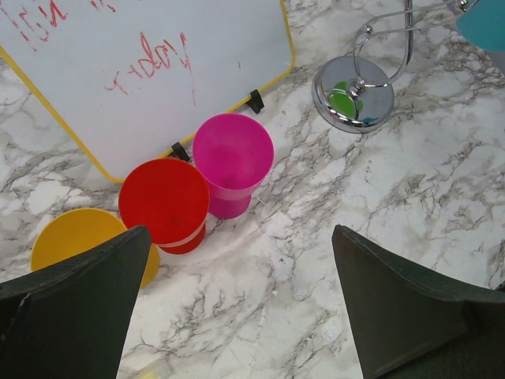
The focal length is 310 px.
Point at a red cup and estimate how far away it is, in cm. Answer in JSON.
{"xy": [163, 195], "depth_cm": 34.4}
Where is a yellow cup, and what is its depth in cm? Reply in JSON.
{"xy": [77, 230], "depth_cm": 29.5}
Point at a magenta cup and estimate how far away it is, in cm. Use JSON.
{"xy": [232, 145], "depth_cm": 37.5}
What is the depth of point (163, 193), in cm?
34.1
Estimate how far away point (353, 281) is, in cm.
12.1
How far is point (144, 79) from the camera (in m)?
0.386
